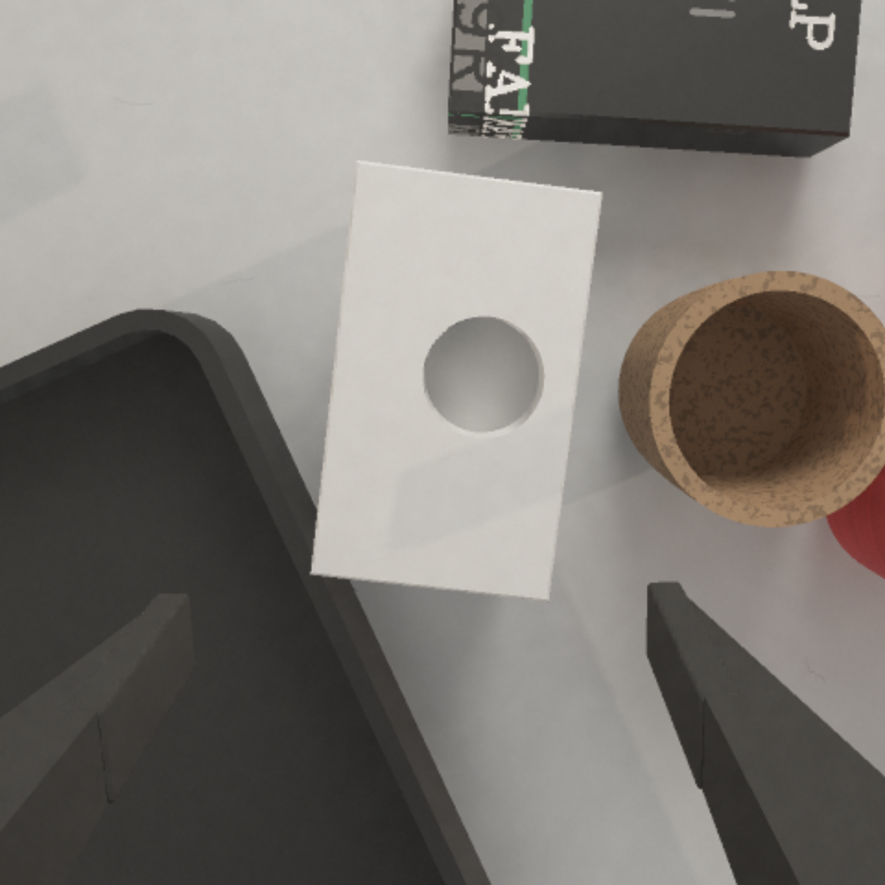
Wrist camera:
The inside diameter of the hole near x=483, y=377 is 21 mm.
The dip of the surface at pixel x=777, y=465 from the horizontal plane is 86 degrees.
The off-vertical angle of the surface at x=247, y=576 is 90 degrees.
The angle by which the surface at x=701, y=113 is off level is 2 degrees.
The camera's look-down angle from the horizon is 84 degrees.
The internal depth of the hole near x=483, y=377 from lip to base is 12 mm.
